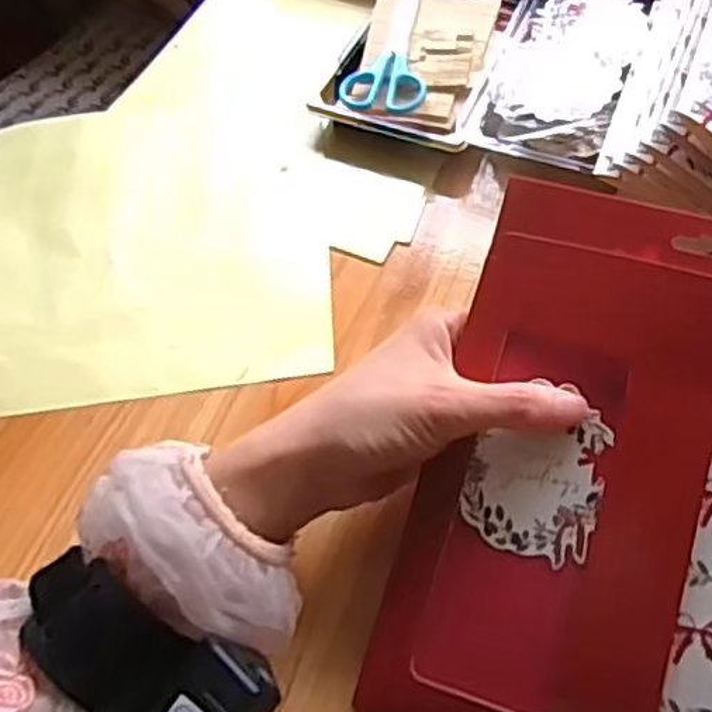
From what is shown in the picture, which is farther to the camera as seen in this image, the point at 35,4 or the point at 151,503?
the point at 35,4

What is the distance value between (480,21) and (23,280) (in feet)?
1.090

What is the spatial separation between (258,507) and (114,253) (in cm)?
22.2

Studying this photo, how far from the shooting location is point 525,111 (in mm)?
492

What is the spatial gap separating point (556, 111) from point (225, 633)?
332 millimetres

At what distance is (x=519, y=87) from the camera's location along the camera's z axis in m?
0.499

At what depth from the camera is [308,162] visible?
1.739ft

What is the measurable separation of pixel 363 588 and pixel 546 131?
276mm

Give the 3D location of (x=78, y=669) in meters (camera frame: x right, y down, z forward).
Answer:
(-0.094, 0.107, 0.342)

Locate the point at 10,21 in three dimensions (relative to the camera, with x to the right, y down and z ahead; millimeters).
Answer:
(-455, -454, 1146)

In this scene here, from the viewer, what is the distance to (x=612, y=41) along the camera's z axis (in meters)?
0.501

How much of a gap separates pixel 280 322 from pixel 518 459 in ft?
0.573

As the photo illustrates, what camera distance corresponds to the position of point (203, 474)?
0.358m

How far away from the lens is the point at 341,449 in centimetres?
35.5

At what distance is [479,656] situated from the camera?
0.352 meters

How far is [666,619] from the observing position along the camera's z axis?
32.8 cm

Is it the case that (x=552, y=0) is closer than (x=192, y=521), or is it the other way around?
(x=192, y=521)

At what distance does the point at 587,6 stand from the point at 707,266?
0.287 metres

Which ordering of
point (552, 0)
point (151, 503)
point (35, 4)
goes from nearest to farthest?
point (151, 503) → point (552, 0) → point (35, 4)

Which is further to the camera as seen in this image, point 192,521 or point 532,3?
point 532,3

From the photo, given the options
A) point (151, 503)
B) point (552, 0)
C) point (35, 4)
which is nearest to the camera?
point (151, 503)

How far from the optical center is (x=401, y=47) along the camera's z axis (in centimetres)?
54.1

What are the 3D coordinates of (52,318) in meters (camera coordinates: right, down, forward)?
(-0.162, -0.026, 0.496)
